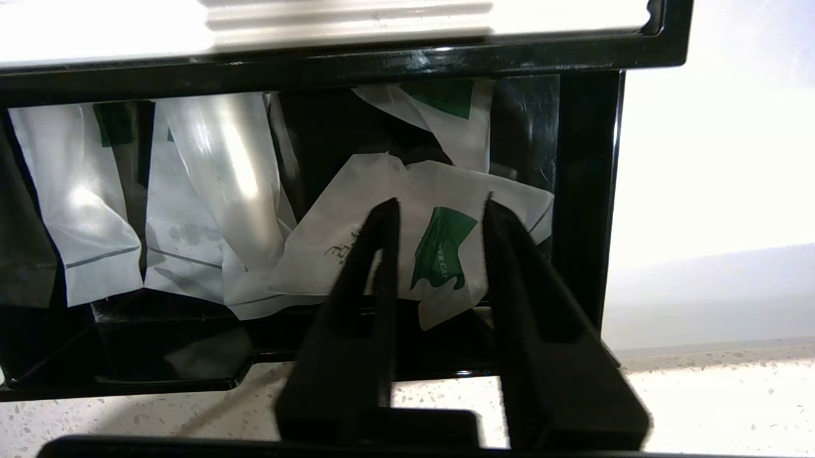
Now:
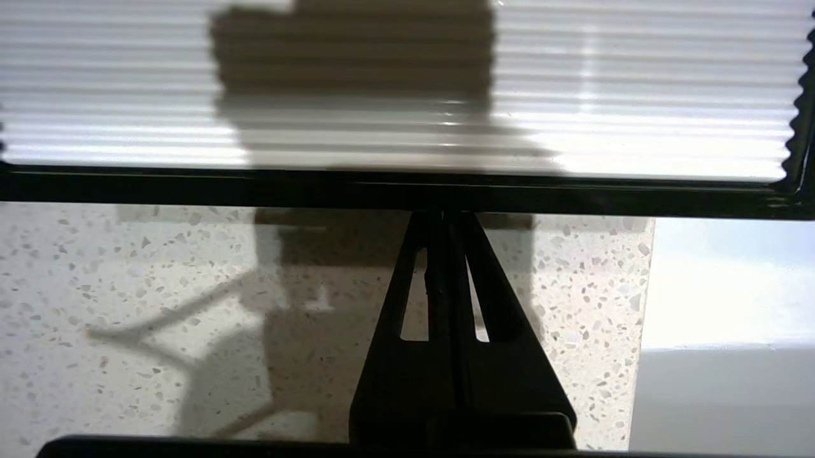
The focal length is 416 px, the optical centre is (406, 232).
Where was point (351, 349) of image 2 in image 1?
hidden
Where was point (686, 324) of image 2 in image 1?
[647, 231]
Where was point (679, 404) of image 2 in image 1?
[634, 307]
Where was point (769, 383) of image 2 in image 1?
[726, 279]
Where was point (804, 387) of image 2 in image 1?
[759, 280]
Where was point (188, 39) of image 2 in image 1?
out of view
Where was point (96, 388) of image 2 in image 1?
hidden
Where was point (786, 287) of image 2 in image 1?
[748, 185]
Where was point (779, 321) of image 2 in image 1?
[741, 221]
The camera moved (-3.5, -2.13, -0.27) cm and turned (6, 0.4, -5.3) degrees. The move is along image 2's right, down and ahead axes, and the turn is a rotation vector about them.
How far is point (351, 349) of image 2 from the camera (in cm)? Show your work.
In image 1: hidden, so can't triangulate
Depth by eye ≈ 18.9 cm
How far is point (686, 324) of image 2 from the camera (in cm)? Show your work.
In image 1: (647, 231)
Lens distortion: small
Corrected for the turn = (647, 231) rotated by (-6, -0.4, 5.3) degrees = (642, 297)
Disparity in x = 642 - 686 = -44 px
Pixels from centre = 642 - 406 = 236 px
Depth = (focal length · move right - pixels from centre · move ahead) / disparity = (416 · (-3.5) - 236 · (-0.27)) / (-44) = (-1456 - (-63.72)) / (-44) = -1392.28 / (-44) = 31.6 cm
